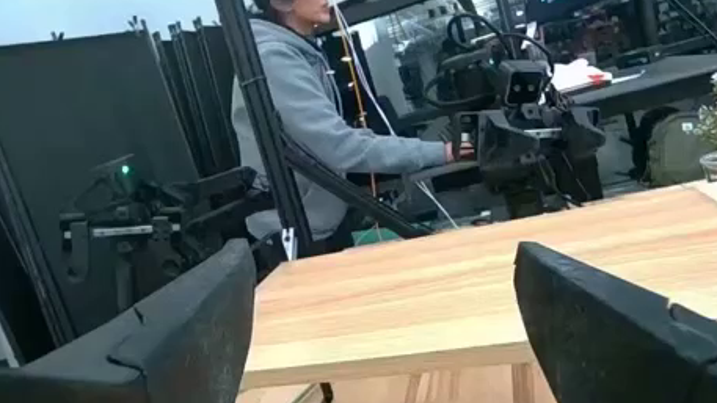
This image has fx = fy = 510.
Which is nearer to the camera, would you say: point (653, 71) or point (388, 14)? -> point (653, 71)
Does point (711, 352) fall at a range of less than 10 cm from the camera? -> yes
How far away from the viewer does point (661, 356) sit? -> 6.7 cm
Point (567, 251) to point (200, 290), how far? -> 30.1 cm
